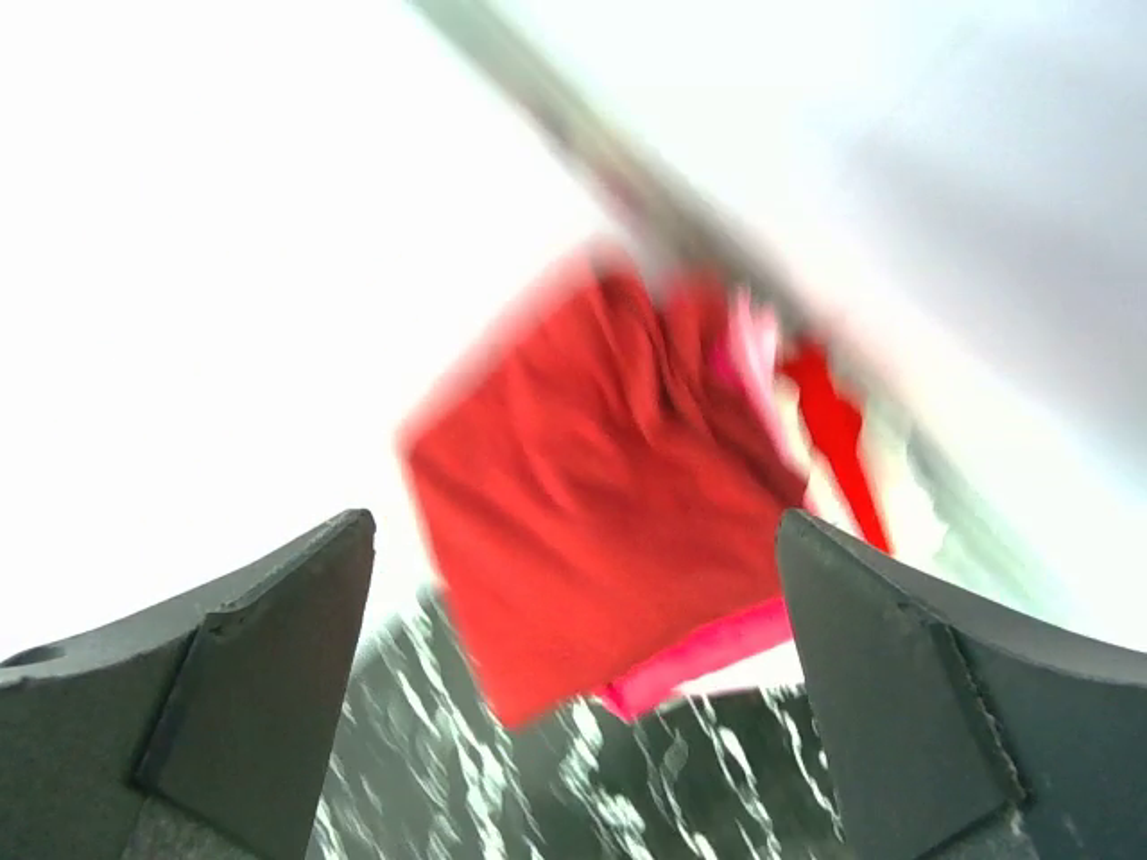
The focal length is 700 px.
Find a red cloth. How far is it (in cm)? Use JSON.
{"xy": [603, 491], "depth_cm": 41.3}
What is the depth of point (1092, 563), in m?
0.412
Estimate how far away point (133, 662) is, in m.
0.073
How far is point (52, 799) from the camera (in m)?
0.060
